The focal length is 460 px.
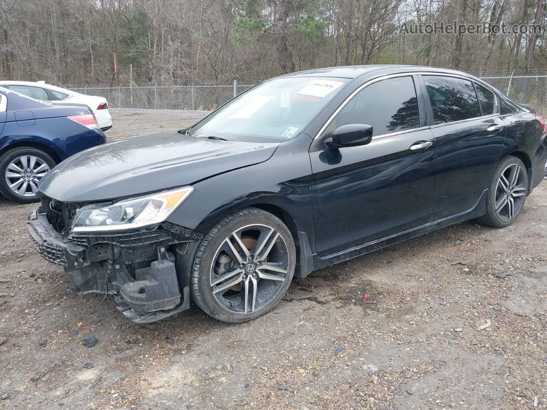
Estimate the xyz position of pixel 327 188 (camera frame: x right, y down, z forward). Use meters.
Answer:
(0.39, -0.12, 3.30)

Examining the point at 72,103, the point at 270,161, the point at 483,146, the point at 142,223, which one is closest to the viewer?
the point at 142,223

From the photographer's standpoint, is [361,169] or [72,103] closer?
[361,169]

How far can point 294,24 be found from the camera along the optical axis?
24.6m

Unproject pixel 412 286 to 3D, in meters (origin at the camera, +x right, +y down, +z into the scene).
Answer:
(1.10, 0.65, 3.65)

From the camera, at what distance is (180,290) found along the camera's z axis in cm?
283

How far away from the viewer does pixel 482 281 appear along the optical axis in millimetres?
3717

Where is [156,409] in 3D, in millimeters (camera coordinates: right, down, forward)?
(-598, 1044, 2339)

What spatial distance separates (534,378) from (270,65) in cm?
2643

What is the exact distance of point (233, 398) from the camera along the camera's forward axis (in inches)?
94.8

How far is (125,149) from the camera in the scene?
11.7 ft

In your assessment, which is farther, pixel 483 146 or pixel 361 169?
pixel 483 146

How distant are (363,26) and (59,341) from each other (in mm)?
24588

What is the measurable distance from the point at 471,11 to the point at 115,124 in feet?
57.4

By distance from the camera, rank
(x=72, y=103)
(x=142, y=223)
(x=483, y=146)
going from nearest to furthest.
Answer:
(x=142, y=223) < (x=483, y=146) < (x=72, y=103)

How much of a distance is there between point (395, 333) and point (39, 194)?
2.65 m

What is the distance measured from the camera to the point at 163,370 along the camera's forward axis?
8.71ft

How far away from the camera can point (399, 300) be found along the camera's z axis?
3.43 metres

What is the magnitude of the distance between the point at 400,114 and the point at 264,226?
1628 mm

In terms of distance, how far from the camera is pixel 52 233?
3.01 meters

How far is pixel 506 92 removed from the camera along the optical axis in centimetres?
1526

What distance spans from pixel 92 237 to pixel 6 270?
192cm

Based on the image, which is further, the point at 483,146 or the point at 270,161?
the point at 483,146
